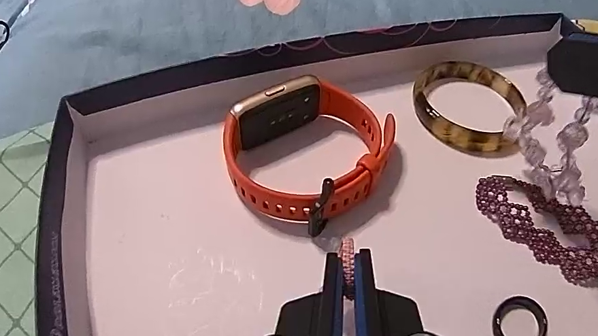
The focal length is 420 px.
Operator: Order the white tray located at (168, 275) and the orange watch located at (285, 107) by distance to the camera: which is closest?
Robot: The white tray.
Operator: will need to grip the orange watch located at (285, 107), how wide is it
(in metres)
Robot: Approx. 0.066 metres.
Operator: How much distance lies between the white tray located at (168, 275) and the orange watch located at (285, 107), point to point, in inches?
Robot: Approx. 3.4 inches.
